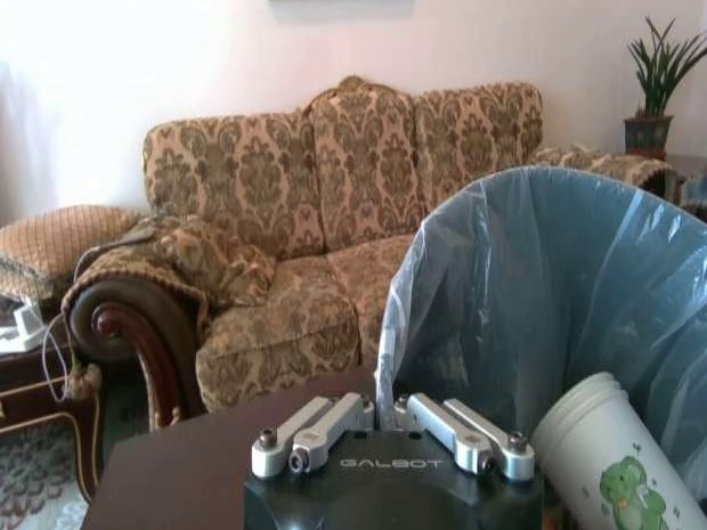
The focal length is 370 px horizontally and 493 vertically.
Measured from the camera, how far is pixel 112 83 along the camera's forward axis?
5.993 feet

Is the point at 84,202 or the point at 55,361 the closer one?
the point at 55,361

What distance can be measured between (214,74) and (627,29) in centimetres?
272.9

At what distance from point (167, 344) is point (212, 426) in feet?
1.637

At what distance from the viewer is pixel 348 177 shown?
74.08 inches

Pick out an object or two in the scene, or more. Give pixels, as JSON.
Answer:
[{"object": "trash bin", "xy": [538, 298]}]

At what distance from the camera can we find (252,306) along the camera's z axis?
1.363 m

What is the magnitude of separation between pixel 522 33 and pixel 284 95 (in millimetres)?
1538

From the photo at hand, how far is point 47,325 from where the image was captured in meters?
1.215

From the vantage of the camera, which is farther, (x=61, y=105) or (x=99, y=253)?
(x=61, y=105)

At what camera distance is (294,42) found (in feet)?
6.577

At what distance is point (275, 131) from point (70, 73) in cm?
99.1

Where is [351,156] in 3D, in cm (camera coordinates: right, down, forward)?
(-0.9, -41.3, 188.2)

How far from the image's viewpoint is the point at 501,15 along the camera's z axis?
2.269 meters

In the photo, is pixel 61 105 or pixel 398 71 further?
pixel 398 71

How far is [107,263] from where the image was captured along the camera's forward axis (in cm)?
116.8

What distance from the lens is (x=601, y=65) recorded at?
2521 mm

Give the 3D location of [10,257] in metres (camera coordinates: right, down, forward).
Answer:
(-1.294, -0.022, 1.418)
